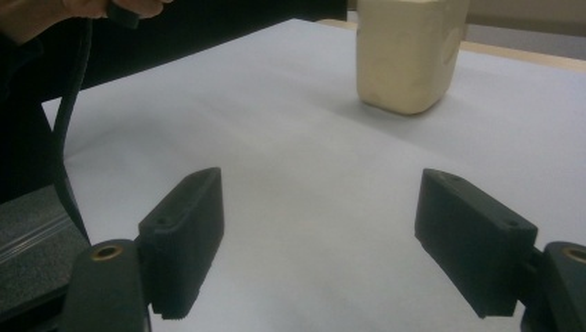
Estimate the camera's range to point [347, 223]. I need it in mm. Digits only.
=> 217
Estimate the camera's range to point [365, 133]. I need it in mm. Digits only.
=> 300
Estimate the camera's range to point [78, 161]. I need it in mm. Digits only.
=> 318
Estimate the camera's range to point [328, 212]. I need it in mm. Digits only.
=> 227
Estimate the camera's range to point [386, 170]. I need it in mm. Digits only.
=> 255
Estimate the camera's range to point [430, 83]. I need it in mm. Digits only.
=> 286
